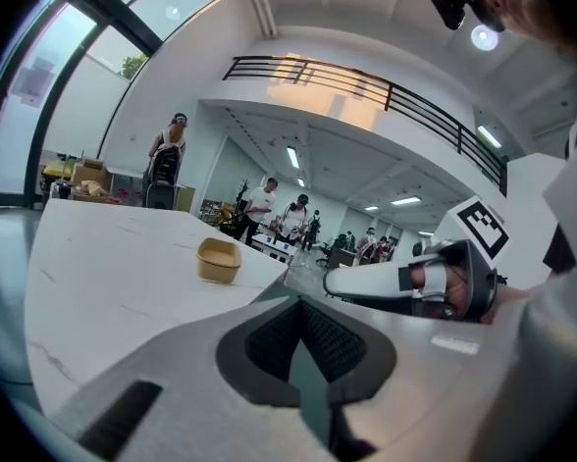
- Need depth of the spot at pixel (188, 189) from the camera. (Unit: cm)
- About 286.2 centimeters from the camera.
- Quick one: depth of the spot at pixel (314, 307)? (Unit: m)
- 0.089 meters or so.
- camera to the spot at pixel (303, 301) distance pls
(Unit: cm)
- Depth: 9.8 centimeters.
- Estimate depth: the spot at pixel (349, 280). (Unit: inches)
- It's 5.0 inches away.
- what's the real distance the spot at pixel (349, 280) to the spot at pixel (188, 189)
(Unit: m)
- Around 3.662 meters, point to point.
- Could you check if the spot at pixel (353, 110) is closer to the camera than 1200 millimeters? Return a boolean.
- False
